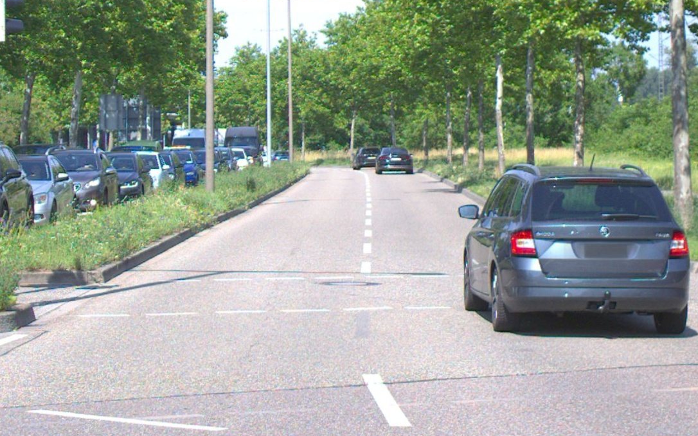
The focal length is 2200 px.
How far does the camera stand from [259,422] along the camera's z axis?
12748mm

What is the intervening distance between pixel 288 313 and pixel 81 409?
25.8 feet

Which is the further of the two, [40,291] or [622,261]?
[40,291]

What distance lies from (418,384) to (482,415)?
191cm

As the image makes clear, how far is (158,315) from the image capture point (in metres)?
20.7

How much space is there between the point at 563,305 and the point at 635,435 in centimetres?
556

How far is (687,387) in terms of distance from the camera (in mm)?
14867

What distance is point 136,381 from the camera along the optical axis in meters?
15.1

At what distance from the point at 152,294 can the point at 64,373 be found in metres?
7.74

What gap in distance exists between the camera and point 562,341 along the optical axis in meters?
18.4

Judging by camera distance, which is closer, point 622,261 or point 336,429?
point 336,429

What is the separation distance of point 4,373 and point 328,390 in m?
2.48

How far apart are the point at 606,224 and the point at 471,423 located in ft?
18.0

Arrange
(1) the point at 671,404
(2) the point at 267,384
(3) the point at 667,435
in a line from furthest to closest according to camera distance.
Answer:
(2) the point at 267,384 → (1) the point at 671,404 → (3) the point at 667,435

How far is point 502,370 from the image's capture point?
15967 mm

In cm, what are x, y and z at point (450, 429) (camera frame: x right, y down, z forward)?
(57, 119, 1246)

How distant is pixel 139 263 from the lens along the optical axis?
26.9 metres

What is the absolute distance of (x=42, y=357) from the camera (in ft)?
54.1

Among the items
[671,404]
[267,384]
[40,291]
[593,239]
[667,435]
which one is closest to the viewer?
[667,435]

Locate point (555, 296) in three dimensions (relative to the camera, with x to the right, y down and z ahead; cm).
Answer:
(166, 62, 1782)

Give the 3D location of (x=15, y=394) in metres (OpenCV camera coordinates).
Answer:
(-2.16, 1.14, 14.20)

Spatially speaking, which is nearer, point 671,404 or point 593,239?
point 671,404

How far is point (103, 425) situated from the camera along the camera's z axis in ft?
41.4
